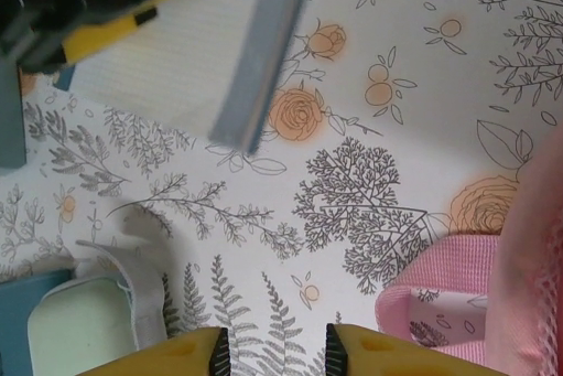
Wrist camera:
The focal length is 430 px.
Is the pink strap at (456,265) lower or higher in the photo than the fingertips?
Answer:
higher
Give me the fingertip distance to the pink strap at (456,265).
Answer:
12.3 centimeters
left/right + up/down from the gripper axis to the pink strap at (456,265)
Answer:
right 8.0 centimeters; down 4.0 centimeters
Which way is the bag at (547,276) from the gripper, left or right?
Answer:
right
